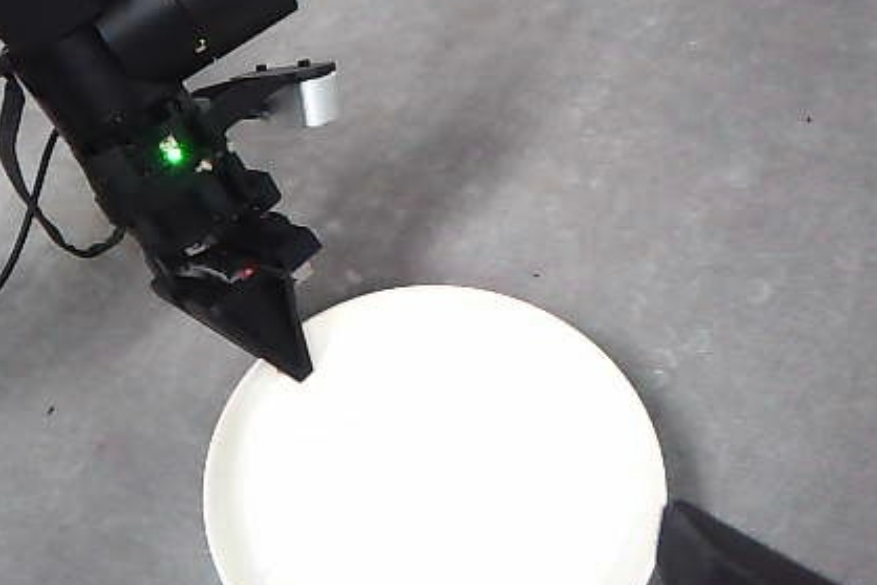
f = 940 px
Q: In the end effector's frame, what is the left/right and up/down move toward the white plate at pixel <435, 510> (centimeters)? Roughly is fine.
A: 6 cm to the right and 18 cm down
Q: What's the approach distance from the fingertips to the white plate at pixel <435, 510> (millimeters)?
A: 280 mm
